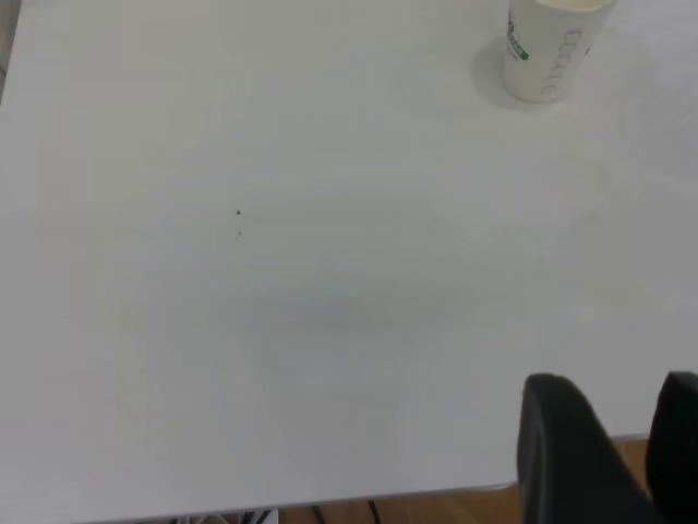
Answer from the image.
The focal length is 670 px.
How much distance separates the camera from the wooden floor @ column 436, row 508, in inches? The z-distance from the camera to the wooden floor @ column 436, row 508 is 55.1 inches.
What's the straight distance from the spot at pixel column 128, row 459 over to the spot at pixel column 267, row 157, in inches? The spot at pixel column 267, row 157 lies at a distance from the spot at pixel column 128, row 459 of about 10.5 inches.
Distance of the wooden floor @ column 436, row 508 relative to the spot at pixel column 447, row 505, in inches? Measured in 3D, the distance from the spot at pixel column 447, row 505 to the wooden floor @ column 436, row 508 is 0.9 inches.
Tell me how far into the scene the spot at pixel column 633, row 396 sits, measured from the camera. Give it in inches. The distance from the camera to the spot at pixel column 633, row 396 is 18.9 inches.
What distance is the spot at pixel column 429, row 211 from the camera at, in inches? In camera coordinates, the spot at pixel column 429, row 211 has a depth of 21.7 inches.
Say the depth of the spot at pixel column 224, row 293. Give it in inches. The depth of the spot at pixel column 224, row 293 is 20.7 inches.
